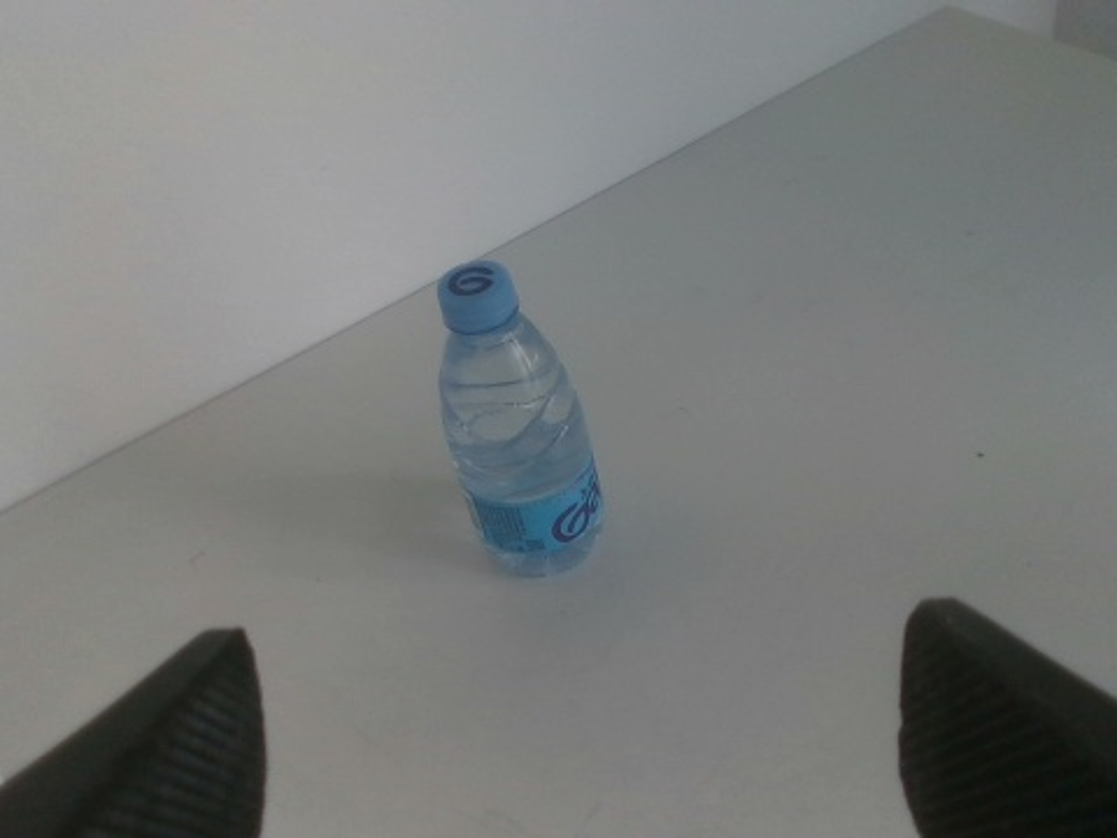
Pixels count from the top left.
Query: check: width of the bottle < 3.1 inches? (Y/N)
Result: Y
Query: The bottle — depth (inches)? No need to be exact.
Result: 18 inches
